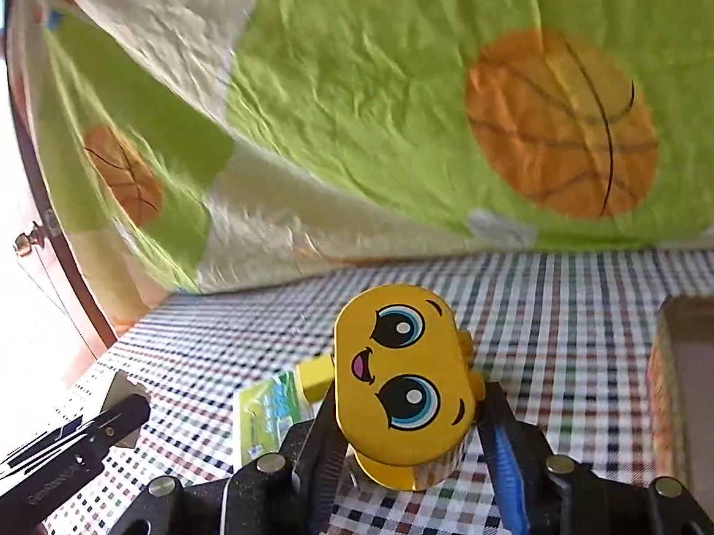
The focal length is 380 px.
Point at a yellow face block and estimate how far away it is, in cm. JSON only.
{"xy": [406, 402], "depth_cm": 9.8}
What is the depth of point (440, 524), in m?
0.156
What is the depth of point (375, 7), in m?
0.228
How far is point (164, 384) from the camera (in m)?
0.305
